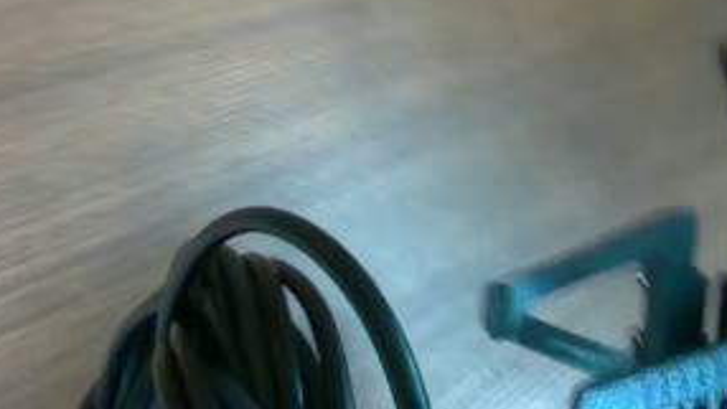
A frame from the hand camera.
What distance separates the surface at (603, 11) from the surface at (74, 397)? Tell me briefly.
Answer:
~36.4 cm
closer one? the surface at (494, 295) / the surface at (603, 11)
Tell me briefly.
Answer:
Looks like the surface at (494, 295).
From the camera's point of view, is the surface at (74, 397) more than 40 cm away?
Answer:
no
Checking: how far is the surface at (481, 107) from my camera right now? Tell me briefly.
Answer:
40.1 cm or so.
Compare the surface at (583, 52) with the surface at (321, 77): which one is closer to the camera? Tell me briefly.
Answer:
Should be the surface at (321, 77).
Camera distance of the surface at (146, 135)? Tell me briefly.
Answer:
Somewhere near 29.8 cm.
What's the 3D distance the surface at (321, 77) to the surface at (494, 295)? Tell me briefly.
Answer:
That's roughly 12.3 cm.
